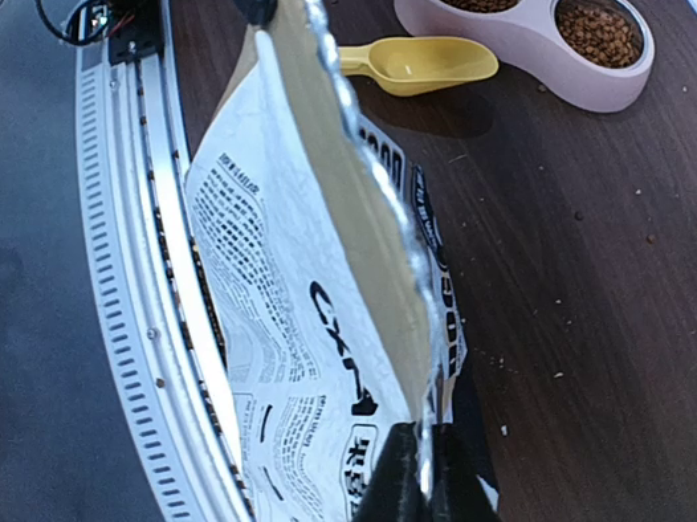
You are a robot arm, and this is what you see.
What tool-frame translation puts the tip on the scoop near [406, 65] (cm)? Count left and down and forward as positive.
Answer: [1.3, -3.9, 36.4]
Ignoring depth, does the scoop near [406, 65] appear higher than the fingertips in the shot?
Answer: yes
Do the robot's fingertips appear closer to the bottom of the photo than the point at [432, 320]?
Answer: yes
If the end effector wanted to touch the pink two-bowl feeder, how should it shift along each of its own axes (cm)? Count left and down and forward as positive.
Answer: [-10.3, -6.9, 39.8]
